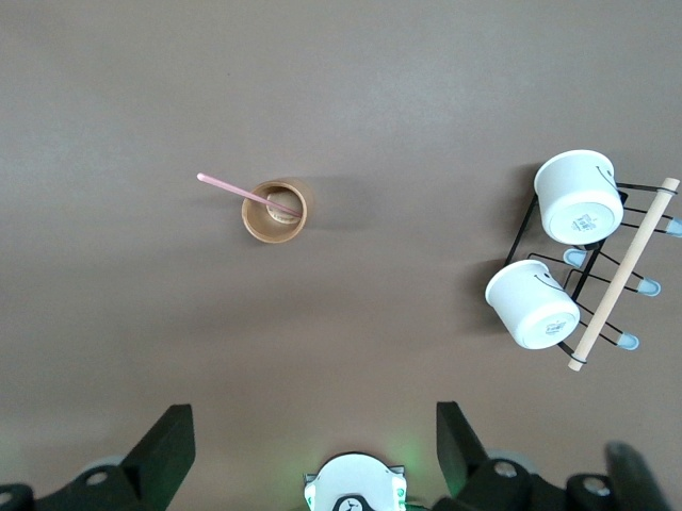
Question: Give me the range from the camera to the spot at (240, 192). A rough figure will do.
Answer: ~0.50 metres

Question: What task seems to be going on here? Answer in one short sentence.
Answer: A robot gripper seems to be handling or arranging cups around a drying rack.

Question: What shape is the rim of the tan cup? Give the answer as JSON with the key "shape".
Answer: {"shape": "round"}

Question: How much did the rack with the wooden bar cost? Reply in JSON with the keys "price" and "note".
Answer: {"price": null, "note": "The photo doesn't show what the rack cost."}

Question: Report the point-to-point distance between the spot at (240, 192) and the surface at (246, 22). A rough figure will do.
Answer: ~0.27 metres

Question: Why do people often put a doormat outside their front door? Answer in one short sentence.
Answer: It lets people wipe dirt and water off their shoes before going inside.

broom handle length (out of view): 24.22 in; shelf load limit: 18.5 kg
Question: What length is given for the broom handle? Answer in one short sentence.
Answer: The broom handle's length is given as 24.22 in.

